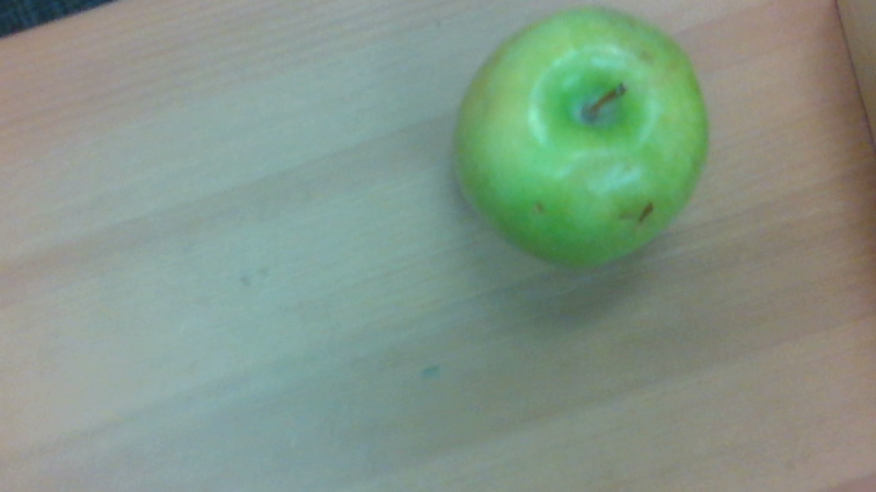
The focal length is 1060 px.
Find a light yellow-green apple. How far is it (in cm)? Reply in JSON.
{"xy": [583, 136], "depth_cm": 27.7}
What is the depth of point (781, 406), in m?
0.330
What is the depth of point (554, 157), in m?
0.277
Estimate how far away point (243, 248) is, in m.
0.335
